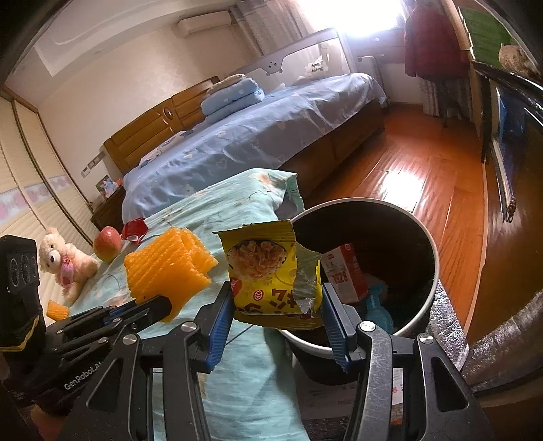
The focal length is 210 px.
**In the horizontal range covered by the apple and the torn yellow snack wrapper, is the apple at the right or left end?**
left

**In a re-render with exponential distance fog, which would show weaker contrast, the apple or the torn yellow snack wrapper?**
the apple

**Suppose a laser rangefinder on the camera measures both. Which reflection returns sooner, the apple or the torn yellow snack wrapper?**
the torn yellow snack wrapper

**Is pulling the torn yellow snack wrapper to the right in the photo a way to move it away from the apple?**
yes

